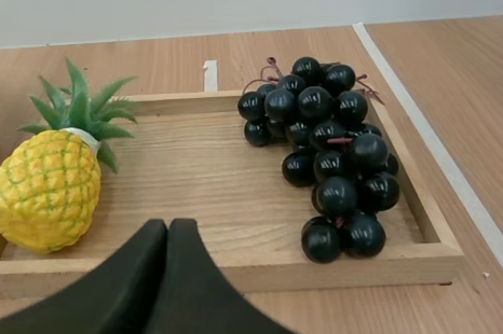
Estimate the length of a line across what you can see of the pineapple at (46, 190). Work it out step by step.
Real size ≈ 10.1 cm
Edge pixels: (20, 246), (90, 98)
Size in the image = √((90 - 20)² + (246 - 98)²) = 164 px
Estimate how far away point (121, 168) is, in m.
0.296
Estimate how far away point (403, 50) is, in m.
0.414
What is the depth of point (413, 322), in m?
0.205
